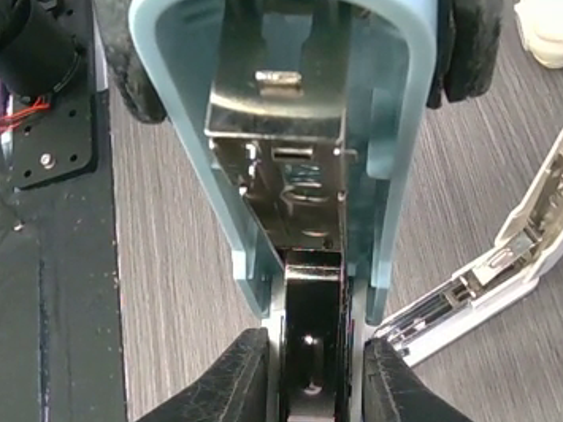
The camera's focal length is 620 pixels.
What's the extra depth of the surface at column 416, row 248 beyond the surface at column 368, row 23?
29.9 centimeters.

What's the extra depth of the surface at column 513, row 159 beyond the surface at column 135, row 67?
29.8 centimeters.

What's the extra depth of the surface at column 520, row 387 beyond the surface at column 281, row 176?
23.4 centimeters.

